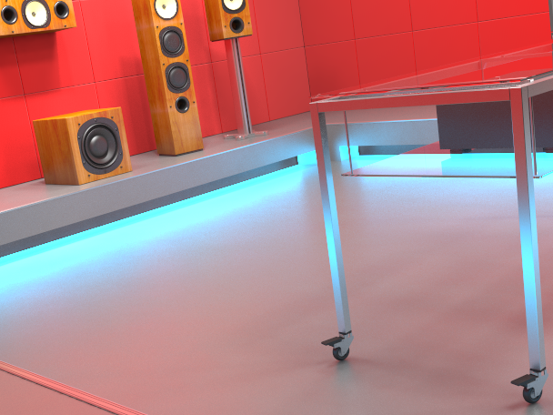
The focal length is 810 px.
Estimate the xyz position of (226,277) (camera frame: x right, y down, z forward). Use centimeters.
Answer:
(-19, 26, 304)

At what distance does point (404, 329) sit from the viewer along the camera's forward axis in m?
2.27

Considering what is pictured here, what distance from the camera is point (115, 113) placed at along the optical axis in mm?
4390

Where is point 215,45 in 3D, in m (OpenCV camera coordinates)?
(-0.44, -1.14, 5.72)

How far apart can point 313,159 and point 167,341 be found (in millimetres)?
3116

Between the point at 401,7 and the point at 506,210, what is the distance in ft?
8.75

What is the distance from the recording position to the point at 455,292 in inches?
99.5

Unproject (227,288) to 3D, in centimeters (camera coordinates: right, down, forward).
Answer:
(-18, 29, 290)

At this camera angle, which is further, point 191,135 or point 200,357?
point 191,135

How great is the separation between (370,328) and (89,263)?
1.67 metres

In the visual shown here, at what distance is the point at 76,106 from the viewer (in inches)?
193

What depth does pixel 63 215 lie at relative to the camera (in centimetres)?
397

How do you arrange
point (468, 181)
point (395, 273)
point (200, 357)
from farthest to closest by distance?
point (468, 181), point (395, 273), point (200, 357)

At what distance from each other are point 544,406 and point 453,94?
690 millimetres

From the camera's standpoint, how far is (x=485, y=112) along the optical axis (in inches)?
80.0

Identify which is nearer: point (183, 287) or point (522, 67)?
point (522, 67)

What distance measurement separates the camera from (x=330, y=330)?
234cm

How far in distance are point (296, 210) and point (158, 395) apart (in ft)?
6.86

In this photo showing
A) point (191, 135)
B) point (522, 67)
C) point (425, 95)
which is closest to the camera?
point (425, 95)

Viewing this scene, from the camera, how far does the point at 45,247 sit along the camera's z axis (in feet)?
13.2

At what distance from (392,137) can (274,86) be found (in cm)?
142

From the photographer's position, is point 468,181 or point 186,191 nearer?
point 468,181

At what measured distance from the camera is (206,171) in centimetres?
465
